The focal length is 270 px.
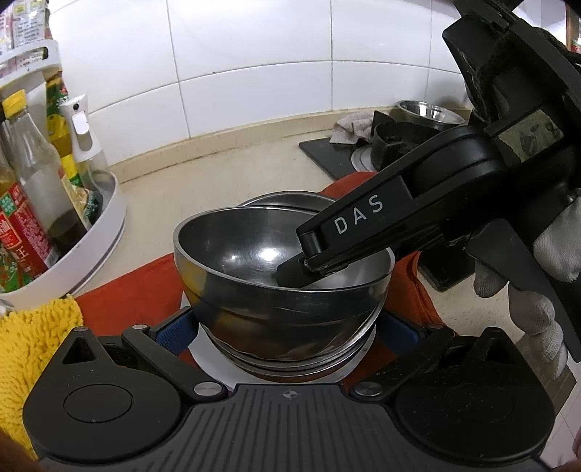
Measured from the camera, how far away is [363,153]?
18.53 inches

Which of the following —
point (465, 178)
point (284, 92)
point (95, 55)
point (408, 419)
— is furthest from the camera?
point (284, 92)

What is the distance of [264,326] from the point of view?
9.5 cm

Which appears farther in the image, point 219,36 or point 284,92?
point 284,92

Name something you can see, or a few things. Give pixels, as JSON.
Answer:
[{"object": "yellow mat", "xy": [33, 345]}]

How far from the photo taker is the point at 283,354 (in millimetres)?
100

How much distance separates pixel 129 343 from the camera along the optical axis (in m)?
0.078

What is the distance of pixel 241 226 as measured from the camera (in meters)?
0.161

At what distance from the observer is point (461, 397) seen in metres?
0.047

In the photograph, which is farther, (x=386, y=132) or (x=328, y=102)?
(x=328, y=102)

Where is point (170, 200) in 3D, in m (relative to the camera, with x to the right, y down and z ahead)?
(-0.189, -0.069, 0.408)

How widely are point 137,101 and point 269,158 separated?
28.6cm

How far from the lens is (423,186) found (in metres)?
0.081

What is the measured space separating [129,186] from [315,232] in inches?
18.81

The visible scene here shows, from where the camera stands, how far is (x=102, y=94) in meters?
0.359

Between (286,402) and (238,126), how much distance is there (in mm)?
550

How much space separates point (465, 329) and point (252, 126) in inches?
20.16

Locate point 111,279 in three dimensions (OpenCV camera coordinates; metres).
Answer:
(-0.228, 0.048, 0.297)
